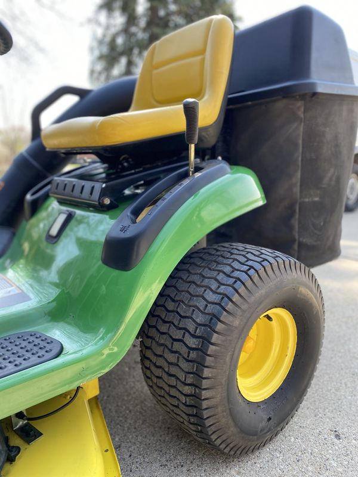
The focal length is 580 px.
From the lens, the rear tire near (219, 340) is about one hundred nineteen centimetres away.
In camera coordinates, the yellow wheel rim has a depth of one hundred forty-three centimetres.
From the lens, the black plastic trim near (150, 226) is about one hundred twenty-two centimetres away.
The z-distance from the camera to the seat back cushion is one hundred sixty-five centimetres.
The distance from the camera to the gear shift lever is one hundred twenty-five centimetres.
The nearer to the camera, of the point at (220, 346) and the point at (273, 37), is the point at (220, 346).
